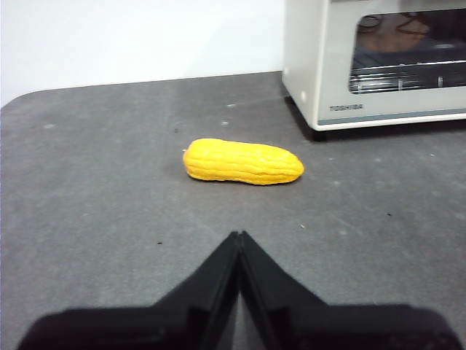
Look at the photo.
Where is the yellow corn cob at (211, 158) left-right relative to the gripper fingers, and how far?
Left by 3.0 cm.
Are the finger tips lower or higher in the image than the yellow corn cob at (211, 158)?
Lower.
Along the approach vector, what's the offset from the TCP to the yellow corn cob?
23.7 cm.
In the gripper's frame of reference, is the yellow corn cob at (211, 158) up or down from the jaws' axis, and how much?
Down by 3.7 cm.
